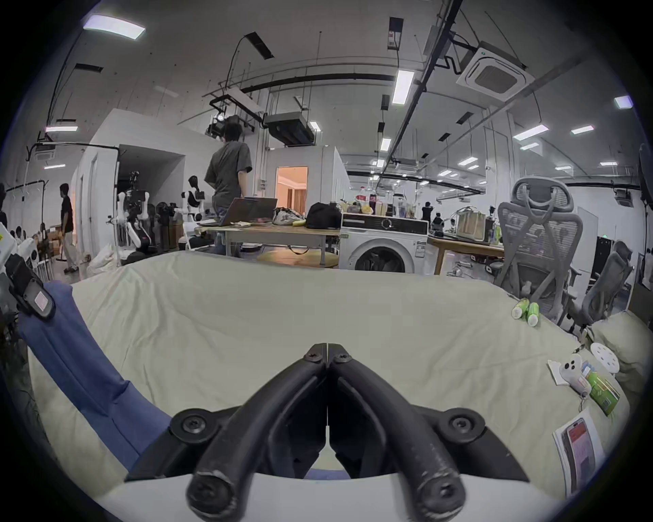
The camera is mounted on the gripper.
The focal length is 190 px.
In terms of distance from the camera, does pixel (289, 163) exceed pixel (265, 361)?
Yes.

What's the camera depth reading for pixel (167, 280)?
0.59 m.

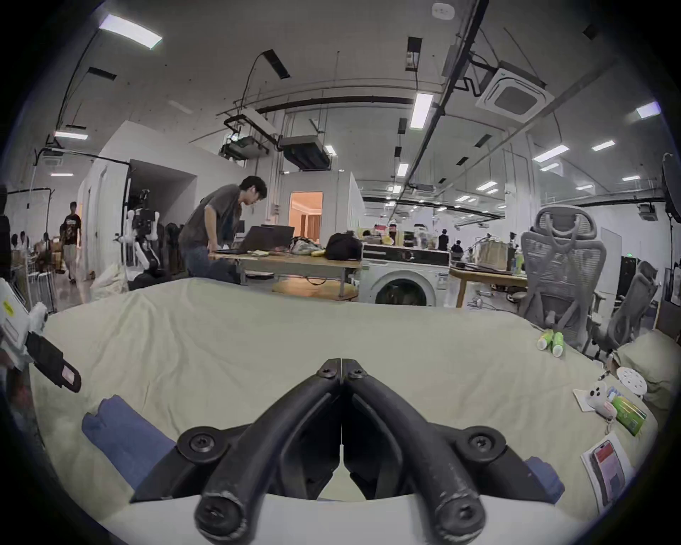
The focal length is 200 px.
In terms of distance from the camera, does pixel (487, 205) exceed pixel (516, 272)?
Yes.

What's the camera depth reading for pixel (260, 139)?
4.79 m.

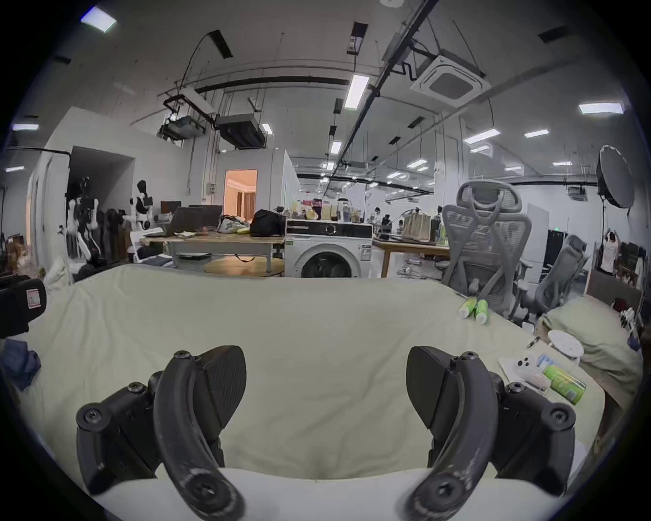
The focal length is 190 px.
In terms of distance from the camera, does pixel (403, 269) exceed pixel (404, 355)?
Yes.

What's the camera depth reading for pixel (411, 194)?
6.97 m.

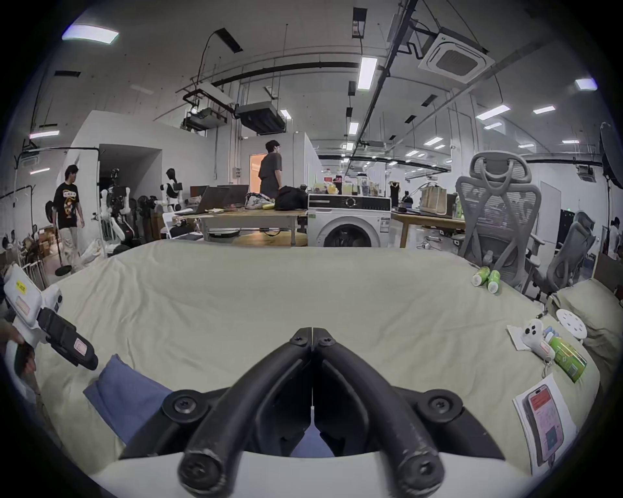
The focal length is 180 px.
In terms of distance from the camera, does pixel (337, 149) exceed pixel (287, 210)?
Yes.

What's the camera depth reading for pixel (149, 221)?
3.31 m.

